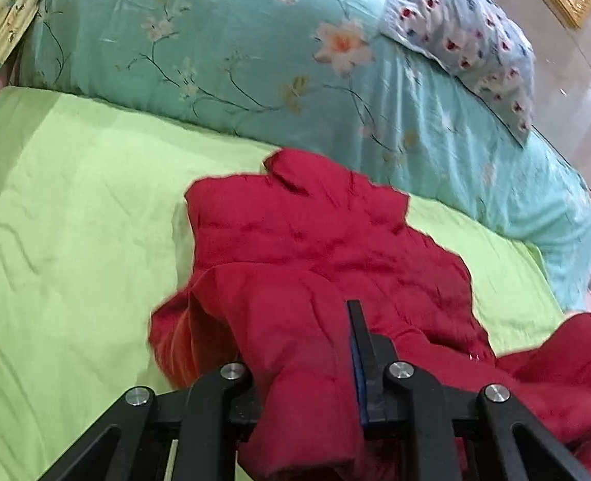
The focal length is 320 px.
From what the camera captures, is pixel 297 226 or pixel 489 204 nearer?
pixel 297 226

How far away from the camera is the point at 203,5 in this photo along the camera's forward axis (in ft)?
1.218

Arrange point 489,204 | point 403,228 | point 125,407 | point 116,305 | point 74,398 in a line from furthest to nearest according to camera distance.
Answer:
point 489,204, point 403,228, point 116,305, point 74,398, point 125,407

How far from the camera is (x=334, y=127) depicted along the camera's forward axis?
55.7 cm

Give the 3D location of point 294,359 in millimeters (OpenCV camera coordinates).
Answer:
(-1, 33, 84)

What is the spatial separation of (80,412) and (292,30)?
55.4 centimetres

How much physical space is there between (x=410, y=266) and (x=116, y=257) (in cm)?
36.8

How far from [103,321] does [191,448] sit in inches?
10.58

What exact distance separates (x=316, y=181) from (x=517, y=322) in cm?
52.0

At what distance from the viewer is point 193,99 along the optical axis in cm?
48.0

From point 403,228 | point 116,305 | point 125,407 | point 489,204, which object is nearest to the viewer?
point 125,407

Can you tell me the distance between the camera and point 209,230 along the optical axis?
33.0 centimetres

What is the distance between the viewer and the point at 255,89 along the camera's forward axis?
1.586 feet

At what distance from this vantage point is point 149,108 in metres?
0.478

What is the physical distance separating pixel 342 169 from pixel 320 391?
487mm

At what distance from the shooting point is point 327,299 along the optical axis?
0.113 meters

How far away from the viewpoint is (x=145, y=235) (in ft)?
1.173

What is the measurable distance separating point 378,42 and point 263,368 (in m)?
0.545

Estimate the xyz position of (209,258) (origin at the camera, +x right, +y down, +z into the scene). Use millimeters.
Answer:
(-86, 18, 311)

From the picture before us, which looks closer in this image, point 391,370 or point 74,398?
point 391,370

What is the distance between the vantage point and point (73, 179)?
33.9 cm

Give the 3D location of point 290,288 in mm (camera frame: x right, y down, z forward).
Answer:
(-2, 17, 115)

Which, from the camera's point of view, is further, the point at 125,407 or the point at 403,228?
the point at 403,228
